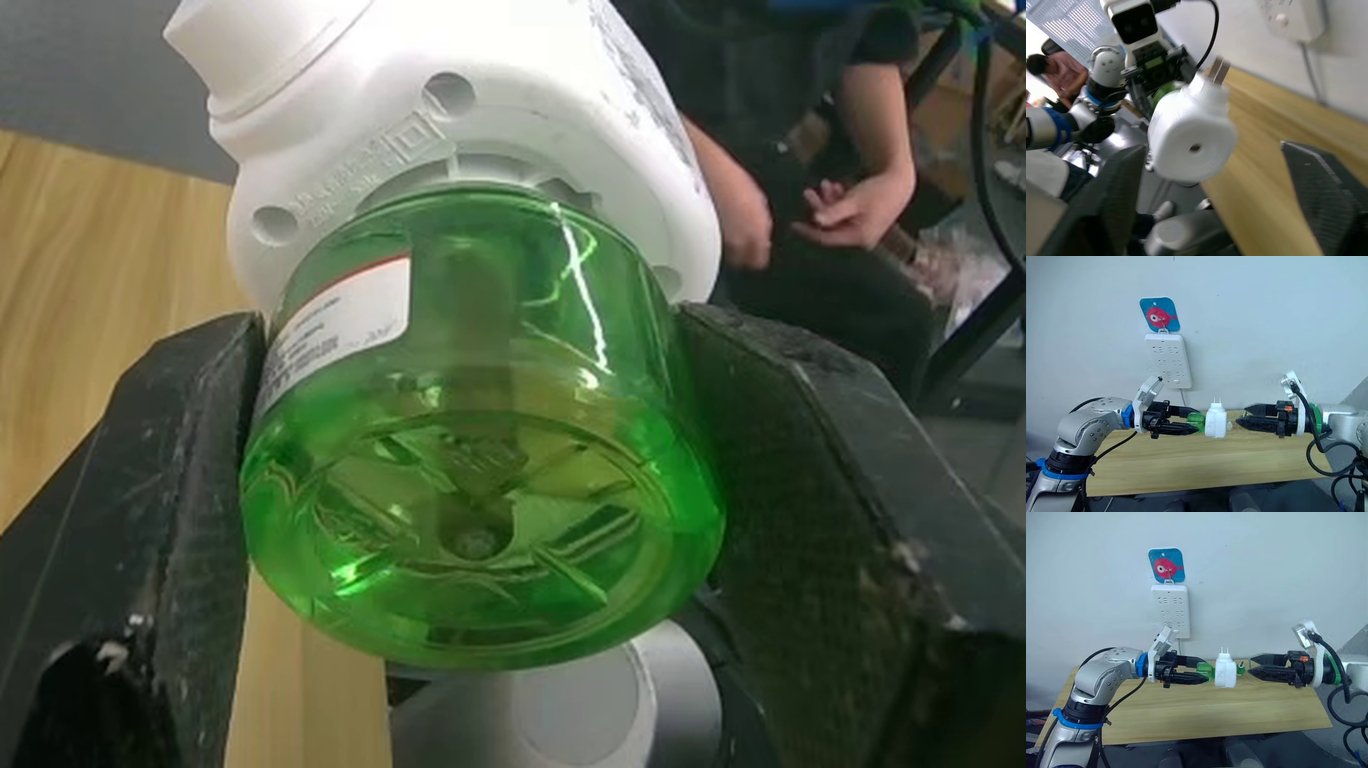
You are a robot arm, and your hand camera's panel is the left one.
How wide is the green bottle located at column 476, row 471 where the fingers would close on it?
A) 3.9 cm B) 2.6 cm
A)
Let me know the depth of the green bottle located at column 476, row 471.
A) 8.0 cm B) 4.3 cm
A)
